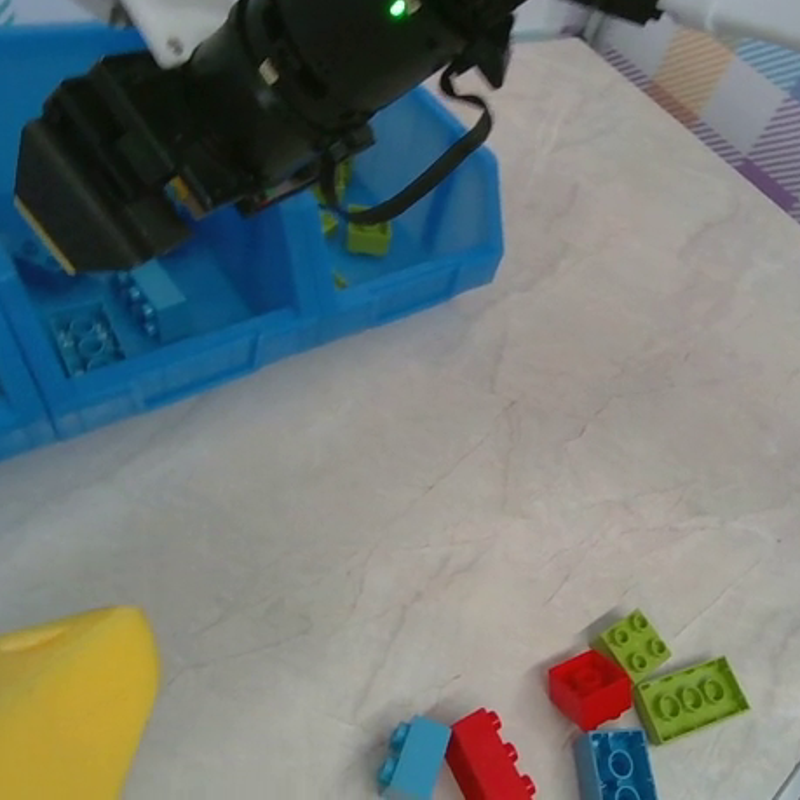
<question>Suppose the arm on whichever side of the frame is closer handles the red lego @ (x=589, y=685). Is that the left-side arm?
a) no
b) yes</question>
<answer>a) no</answer>
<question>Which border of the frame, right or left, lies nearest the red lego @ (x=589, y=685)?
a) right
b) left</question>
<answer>a) right</answer>
